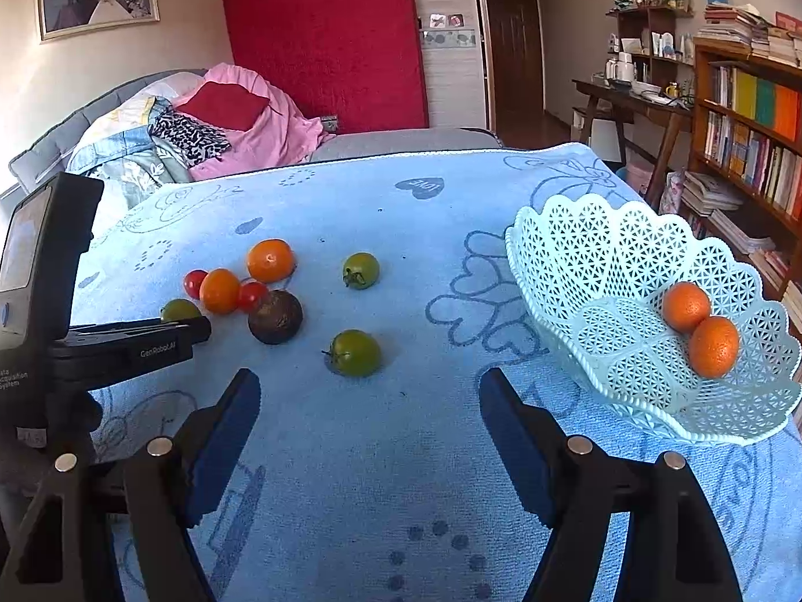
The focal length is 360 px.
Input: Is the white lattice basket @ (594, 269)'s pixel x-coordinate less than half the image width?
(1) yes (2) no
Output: (2)
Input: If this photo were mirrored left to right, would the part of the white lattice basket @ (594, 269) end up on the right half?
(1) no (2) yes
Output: (1)
